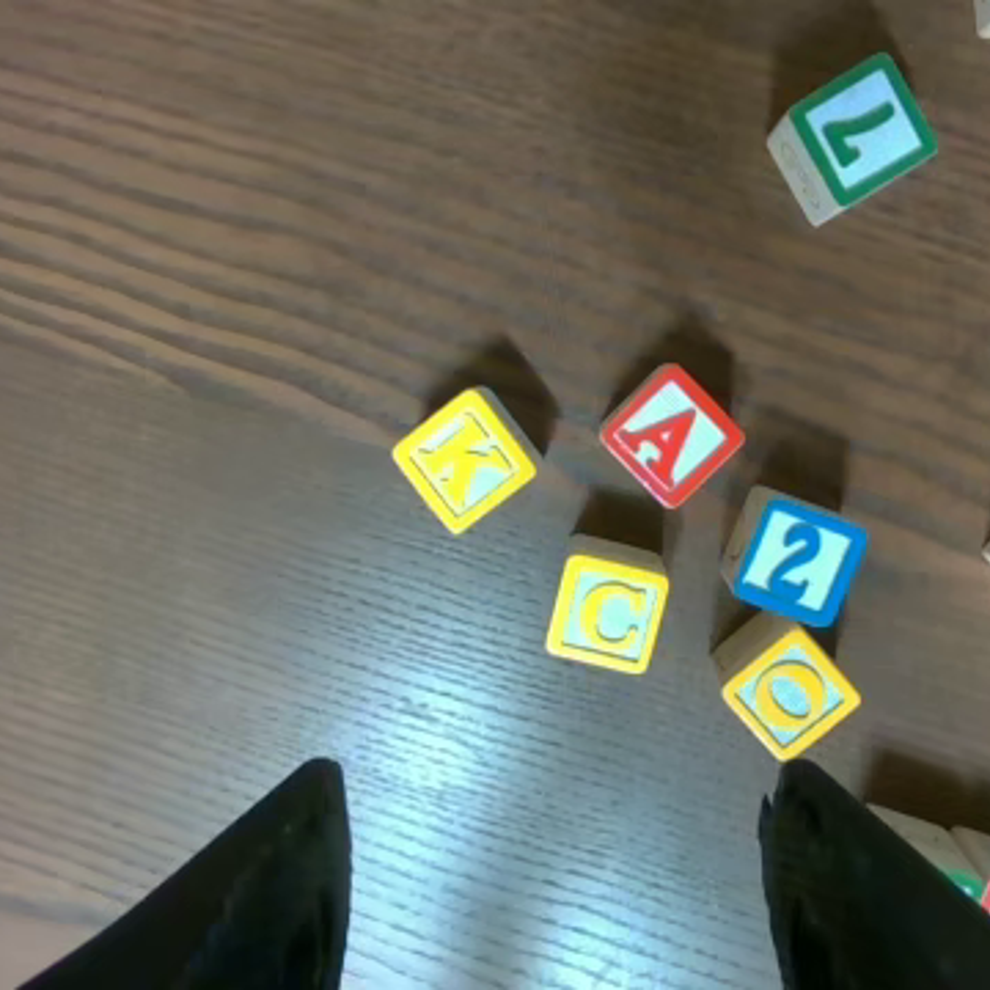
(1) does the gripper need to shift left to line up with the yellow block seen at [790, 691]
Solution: no
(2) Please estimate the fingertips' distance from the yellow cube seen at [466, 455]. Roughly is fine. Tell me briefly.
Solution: 6 inches away.
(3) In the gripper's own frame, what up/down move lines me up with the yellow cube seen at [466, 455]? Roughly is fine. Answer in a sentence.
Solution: It's 1 inch down in the gripper's frame.
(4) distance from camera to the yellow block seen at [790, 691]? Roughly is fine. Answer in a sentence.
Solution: I'd say 10 inches.
